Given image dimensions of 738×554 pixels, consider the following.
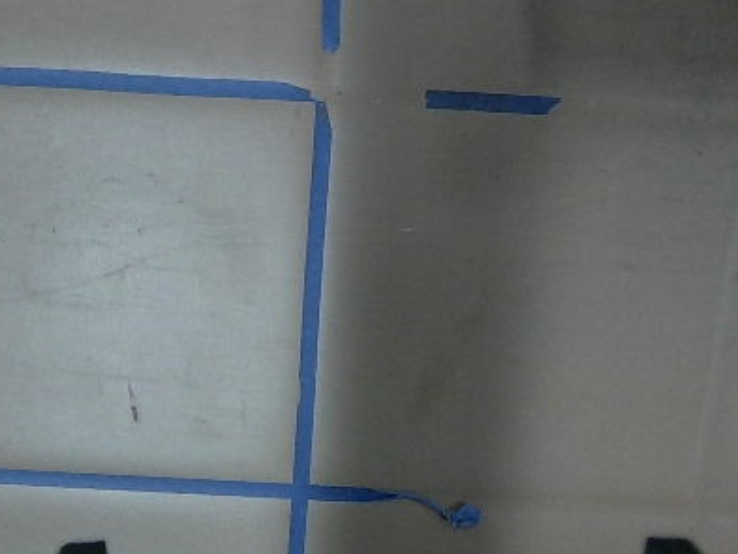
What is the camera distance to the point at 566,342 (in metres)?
0.519

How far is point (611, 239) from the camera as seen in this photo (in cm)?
50.6

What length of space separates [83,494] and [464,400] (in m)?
0.237

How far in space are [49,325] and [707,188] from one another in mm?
385

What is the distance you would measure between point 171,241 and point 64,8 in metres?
0.140

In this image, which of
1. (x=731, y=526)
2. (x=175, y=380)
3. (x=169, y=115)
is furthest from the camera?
(x=731, y=526)

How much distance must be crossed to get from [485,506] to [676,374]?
13.8 centimetres

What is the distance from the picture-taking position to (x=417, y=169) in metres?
0.491

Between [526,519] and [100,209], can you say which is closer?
[100,209]

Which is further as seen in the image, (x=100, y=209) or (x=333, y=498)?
(x=333, y=498)

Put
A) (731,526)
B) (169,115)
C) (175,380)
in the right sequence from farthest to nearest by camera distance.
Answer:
1. (731,526)
2. (175,380)
3. (169,115)

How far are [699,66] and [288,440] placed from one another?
0.316 m

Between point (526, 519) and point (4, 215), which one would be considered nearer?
point (4, 215)

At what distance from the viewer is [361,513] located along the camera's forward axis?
538mm

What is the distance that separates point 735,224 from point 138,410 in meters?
0.362

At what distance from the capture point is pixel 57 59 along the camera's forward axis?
0.465 meters

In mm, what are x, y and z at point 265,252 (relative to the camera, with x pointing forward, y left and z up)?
(497, 59, 14)

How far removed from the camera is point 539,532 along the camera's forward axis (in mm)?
547

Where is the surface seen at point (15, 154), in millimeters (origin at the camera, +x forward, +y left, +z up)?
(476, 198, 68)

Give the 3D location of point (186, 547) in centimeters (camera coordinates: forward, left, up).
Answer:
(53.7, 11.2, -16.6)

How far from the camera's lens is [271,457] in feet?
1.725

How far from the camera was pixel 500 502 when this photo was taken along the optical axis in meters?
0.541

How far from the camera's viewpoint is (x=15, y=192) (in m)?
0.481
